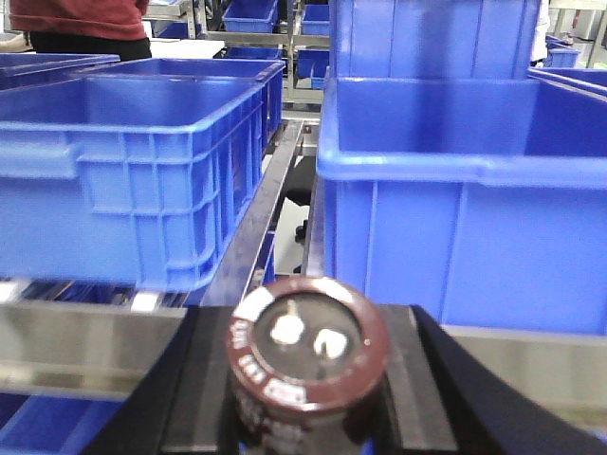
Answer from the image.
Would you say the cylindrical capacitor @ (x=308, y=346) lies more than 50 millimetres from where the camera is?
yes
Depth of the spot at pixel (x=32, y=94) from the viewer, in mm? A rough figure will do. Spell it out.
six hundred fifty-one millimetres
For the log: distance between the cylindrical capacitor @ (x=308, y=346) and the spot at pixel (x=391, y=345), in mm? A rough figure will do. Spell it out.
twenty millimetres
